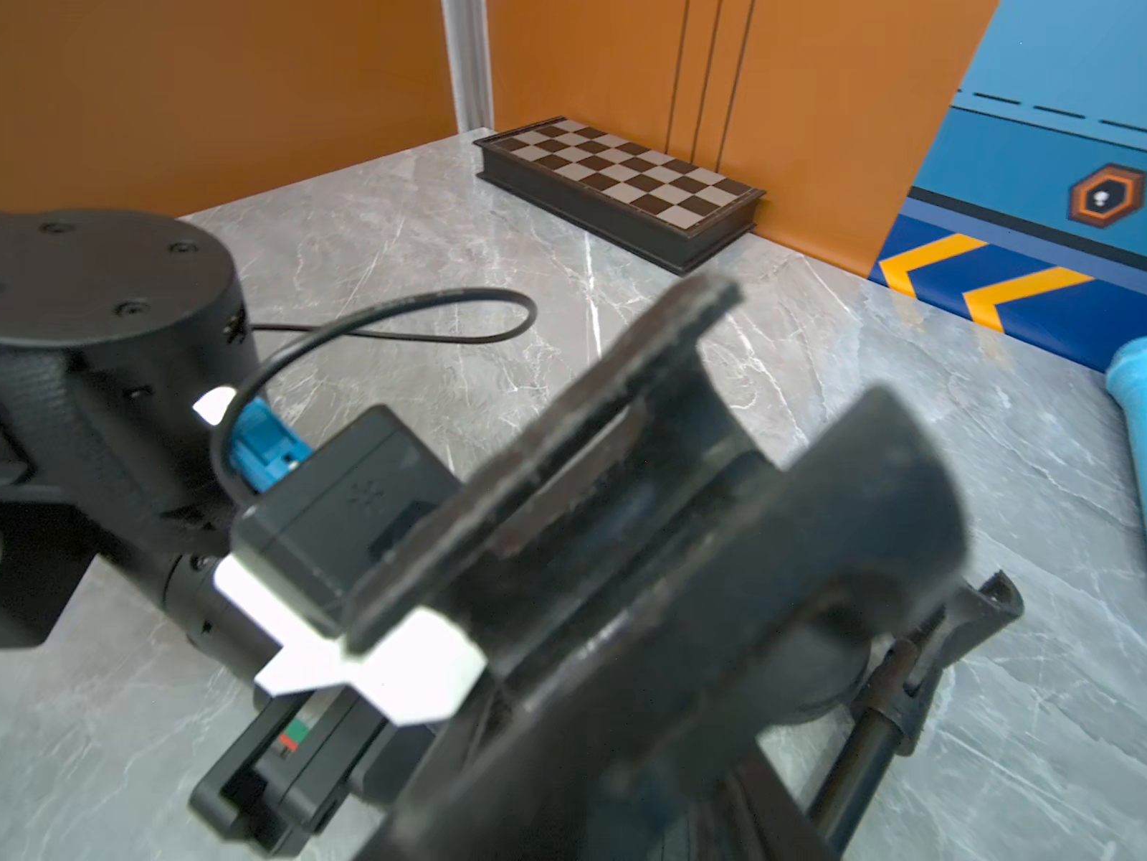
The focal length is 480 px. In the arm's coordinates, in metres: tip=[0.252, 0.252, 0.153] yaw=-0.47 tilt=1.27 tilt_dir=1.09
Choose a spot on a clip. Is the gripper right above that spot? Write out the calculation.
Clip: at (890, 709)
Spot straight below the gripper: (583, 829)
Offset right in the image ≈ 0.128 m
Offset up in the image ≈ 0.036 m
Image right, in the arm's axes = (cos(yaw), sin(yaw)) = (cos(-0.47), sin(-0.47)) = (0.892, -0.453)
Image up, in the arm's axes = (-sin(yaw), cos(yaw)) = (0.453, 0.892)
Move = offset right × image right + offset up × image up = 0.128 × (0.892, -0.453) + 0.036 × (0.453, 0.892) = (0.130, -0.026) m
New position = tip + move = (0.252, 0.252) + (0.130, -0.026) = (0.382, 0.226) m
Distance to move = √(0.130² + (-0.026)²) = 0.133 m
Lined up (within 0.02 m)? 0.133 ≥ 0.02, so no
